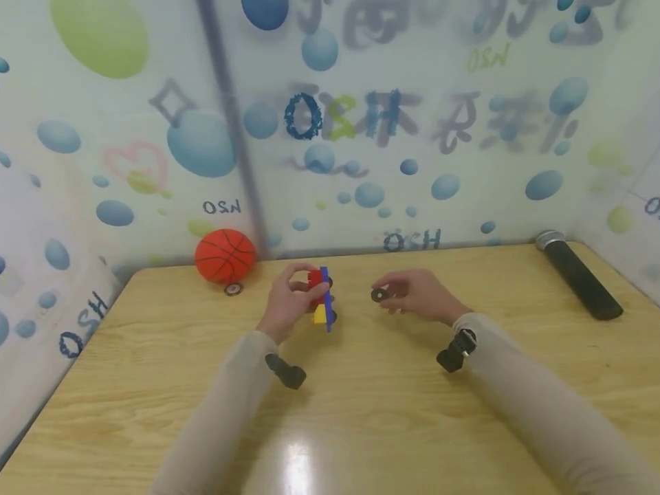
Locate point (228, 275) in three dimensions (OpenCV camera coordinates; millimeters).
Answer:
(-196, 60, 622)

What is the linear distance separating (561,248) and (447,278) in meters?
0.232

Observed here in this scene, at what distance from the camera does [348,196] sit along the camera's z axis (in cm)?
66.6

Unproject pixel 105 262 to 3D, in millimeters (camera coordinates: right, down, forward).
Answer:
(-479, 34, 674)

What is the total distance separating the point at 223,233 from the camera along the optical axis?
634 millimetres

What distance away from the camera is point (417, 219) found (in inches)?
27.62

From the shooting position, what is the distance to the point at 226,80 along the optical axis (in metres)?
0.495

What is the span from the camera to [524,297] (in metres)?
0.610

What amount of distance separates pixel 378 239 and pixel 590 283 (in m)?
0.384

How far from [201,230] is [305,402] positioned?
0.434 meters

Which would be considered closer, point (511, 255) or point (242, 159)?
point (242, 159)

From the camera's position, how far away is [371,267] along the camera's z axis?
71.5 cm

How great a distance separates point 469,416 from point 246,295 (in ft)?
1.426

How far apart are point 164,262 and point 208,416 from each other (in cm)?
46.6

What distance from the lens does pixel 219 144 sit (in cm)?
56.0

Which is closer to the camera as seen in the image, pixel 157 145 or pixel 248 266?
pixel 157 145

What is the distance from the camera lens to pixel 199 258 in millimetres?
619

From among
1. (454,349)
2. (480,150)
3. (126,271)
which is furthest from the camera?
(126,271)

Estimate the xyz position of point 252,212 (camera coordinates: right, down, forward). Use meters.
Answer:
(-0.160, -0.081, 0.667)

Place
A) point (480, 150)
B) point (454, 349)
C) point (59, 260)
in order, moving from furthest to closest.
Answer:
point (480, 150)
point (59, 260)
point (454, 349)

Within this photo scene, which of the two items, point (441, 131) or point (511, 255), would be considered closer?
point (441, 131)

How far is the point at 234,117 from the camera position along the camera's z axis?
20.94 inches

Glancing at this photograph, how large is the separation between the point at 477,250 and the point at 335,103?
46.2 centimetres
